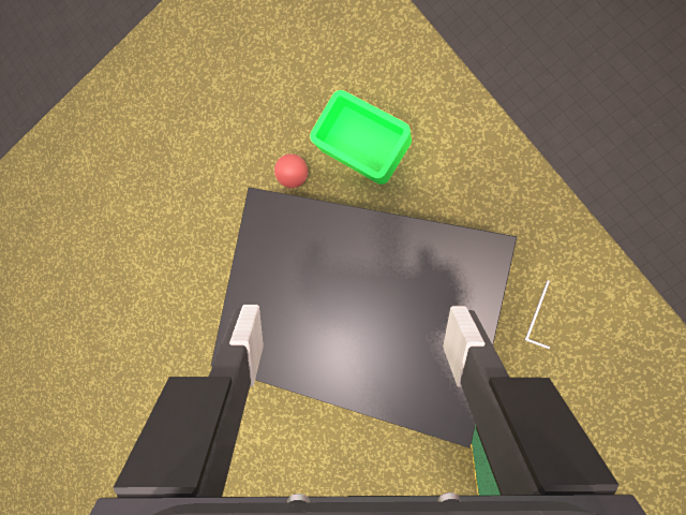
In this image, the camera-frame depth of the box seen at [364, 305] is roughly 0.35m.
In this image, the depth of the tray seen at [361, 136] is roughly 0.45m.
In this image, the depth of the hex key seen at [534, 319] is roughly 0.40m.
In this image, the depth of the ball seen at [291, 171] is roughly 0.43m.
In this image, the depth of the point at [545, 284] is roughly 0.40m.
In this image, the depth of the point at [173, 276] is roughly 0.51m.
